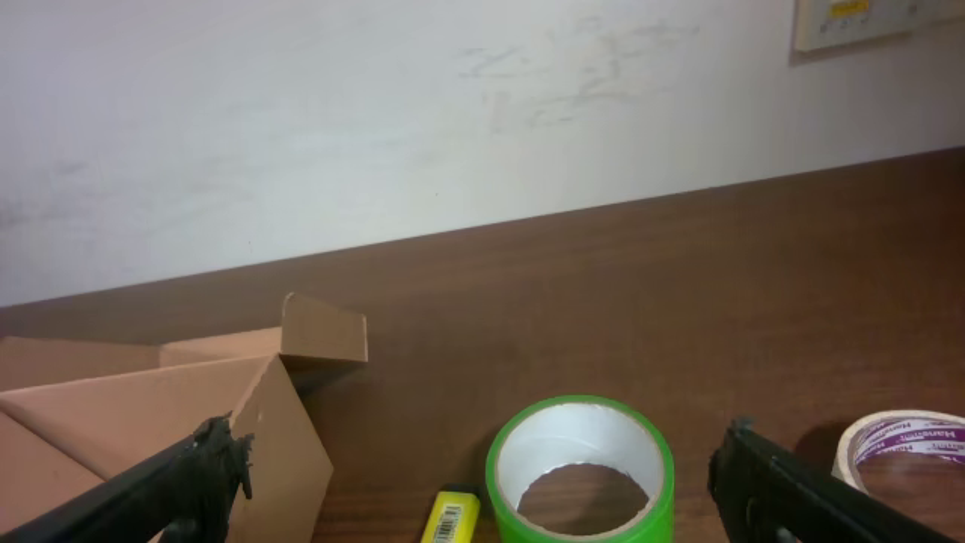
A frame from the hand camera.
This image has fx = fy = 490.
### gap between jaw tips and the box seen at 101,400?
30.8 cm from the fingertips.

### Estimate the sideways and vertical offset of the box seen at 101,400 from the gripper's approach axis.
It's 23.0 cm to the left and 12.4 cm down.

